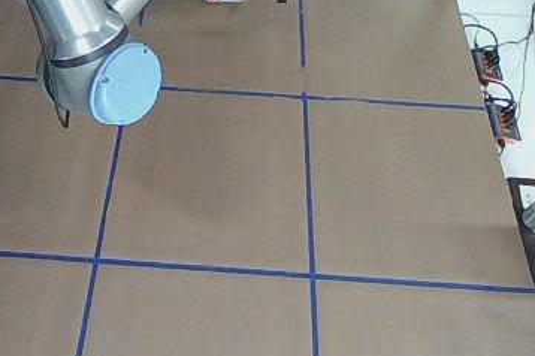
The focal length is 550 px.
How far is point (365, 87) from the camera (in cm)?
126.0
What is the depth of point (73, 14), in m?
0.709
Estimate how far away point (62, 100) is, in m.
0.815
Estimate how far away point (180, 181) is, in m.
1.116
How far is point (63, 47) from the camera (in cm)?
73.1
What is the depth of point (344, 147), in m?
1.168
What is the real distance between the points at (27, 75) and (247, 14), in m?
0.553
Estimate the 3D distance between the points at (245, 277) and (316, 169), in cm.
27.1
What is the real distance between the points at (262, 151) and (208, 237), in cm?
22.0
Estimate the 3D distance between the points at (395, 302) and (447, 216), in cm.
21.5
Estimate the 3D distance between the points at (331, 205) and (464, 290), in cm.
27.3
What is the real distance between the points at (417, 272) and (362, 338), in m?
0.165
